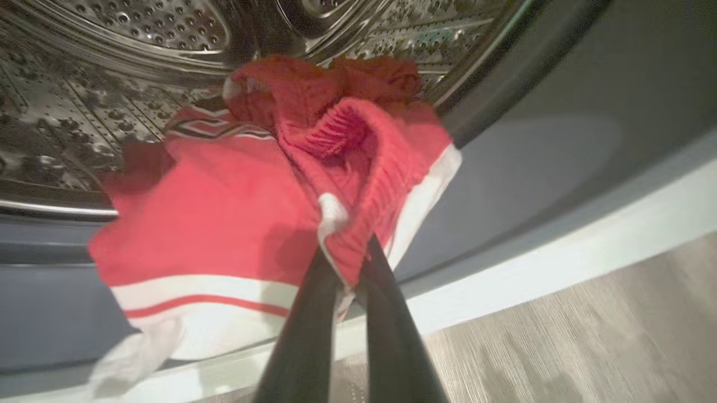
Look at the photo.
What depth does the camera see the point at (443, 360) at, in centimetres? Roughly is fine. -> about 49 centimetres
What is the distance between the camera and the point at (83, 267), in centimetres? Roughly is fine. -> about 15 centimetres
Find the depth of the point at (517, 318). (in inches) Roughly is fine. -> about 22 inches
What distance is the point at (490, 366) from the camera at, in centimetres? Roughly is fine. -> about 49 centimetres
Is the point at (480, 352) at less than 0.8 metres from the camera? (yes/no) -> yes
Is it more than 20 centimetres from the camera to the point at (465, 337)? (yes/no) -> yes
